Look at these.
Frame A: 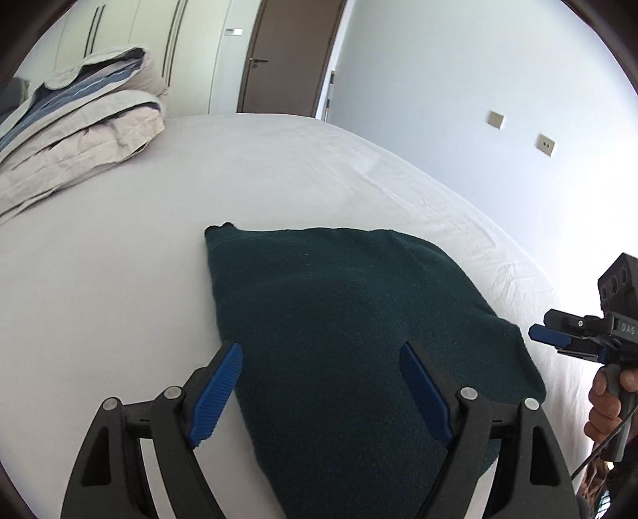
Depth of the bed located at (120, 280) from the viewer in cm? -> The bed located at (120, 280) lies at roughly 18 cm from the camera.
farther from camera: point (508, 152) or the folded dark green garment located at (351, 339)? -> As for point (508, 152) and the folded dark green garment located at (351, 339), the farther away is point (508, 152).
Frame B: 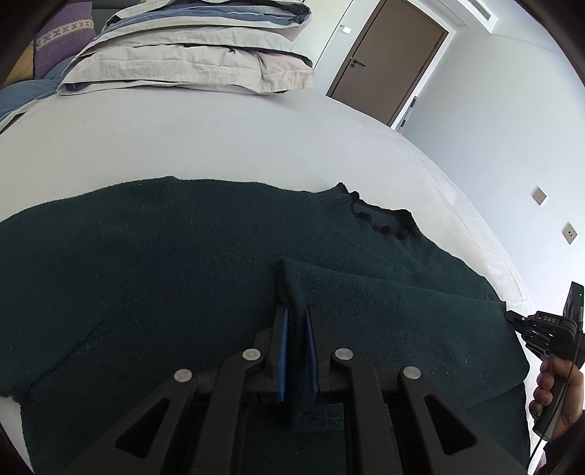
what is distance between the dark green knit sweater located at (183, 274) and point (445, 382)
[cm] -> Taking depth into account, the dark green knit sweater located at (183, 274) and point (445, 382) are 19 cm apart.
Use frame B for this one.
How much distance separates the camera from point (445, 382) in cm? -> The depth of point (445, 382) is 12 cm.
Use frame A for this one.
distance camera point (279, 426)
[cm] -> The z-distance from the camera to point (279, 426) is 12 cm.
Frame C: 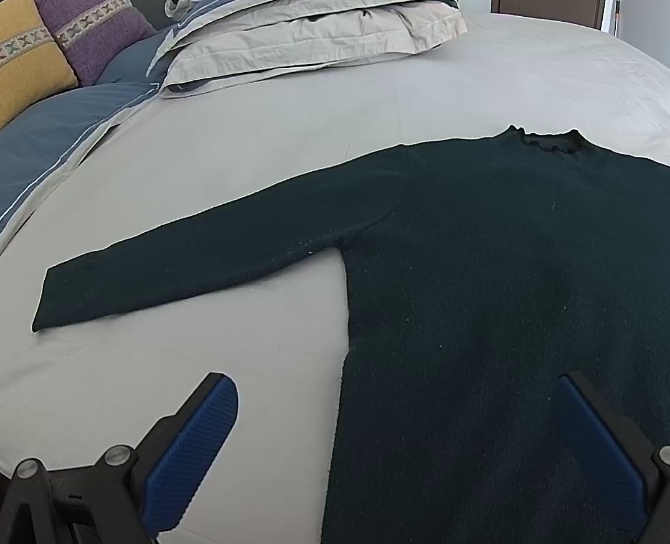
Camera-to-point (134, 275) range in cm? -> Judging by eye, point (134, 275) is 34 cm from the camera.
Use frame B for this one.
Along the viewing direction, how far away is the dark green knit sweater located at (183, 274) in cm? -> The z-distance from the camera to the dark green knit sweater located at (183, 274) is 11 cm.
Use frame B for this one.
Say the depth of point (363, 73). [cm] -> The camera's distance to point (363, 73) comes out to 182 cm.
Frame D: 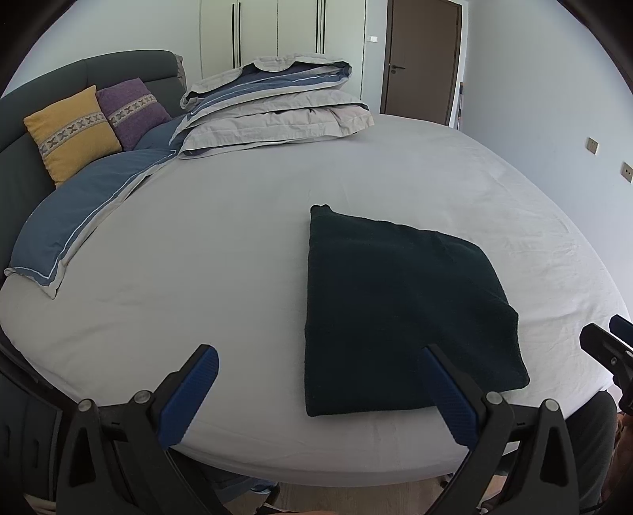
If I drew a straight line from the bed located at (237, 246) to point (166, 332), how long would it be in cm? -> The Euclidean distance from the bed located at (237, 246) to point (166, 332) measures 17 cm.
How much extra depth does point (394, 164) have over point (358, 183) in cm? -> From the camera, point (394, 164) is more distant than point (358, 183) by 10 cm.
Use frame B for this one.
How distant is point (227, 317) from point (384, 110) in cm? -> In the real scene, point (384, 110) and point (227, 317) are separated by 290 cm, point to point.
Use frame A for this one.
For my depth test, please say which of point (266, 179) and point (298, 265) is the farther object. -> Comparing point (298, 265) and point (266, 179), the more distant object is point (266, 179).
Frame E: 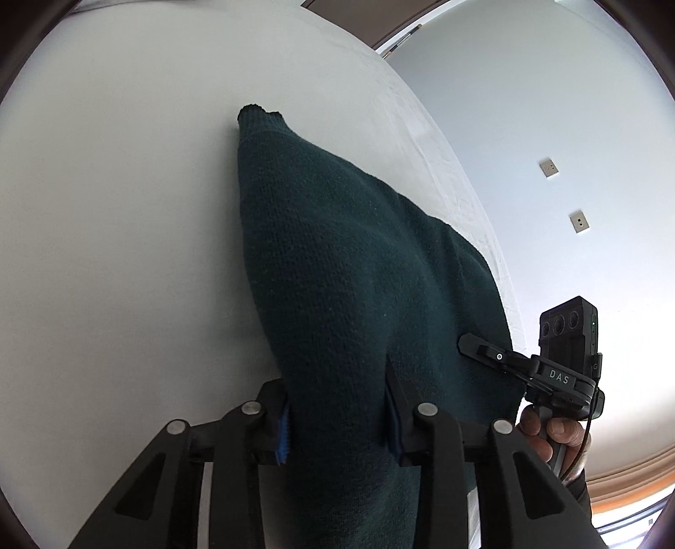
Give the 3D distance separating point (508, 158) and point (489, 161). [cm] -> The straight-line distance between point (508, 158) and point (489, 161) is 12 cm.
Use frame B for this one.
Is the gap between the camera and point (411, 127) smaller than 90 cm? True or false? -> False
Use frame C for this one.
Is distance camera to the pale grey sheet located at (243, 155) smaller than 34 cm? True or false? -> False
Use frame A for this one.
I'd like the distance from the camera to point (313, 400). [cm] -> Point (313, 400) appears at a camera distance of 13 cm.
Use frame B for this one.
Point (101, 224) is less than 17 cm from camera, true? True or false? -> True
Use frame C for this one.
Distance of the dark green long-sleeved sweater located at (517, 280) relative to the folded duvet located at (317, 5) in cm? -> The vector from the folded duvet located at (317, 5) to the dark green long-sleeved sweater located at (517, 280) has a length of 73 cm.
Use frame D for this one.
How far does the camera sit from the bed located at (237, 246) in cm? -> The range from the camera to the bed located at (237, 246) is 36 cm.
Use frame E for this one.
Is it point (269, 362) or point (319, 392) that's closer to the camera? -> Point (269, 362) and point (319, 392) differ in depth, and the closer of them is point (319, 392).
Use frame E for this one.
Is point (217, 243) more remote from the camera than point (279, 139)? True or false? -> False
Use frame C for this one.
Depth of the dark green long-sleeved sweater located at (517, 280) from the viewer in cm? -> The dark green long-sleeved sweater located at (517, 280) has a depth from the camera of 27 cm.
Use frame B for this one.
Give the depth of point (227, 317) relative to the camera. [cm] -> The camera is separated from point (227, 317) by 10 cm.
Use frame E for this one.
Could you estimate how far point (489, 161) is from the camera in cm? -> Point (489, 161) appears at a camera distance of 115 cm.
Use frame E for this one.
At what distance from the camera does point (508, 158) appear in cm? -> The camera's distance to point (508, 158) comes out to 106 cm.
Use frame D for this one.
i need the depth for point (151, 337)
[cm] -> From the lens, point (151, 337) is about 24 cm away.
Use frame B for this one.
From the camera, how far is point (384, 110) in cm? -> Judging by eye, point (384, 110) is 213 cm from the camera.
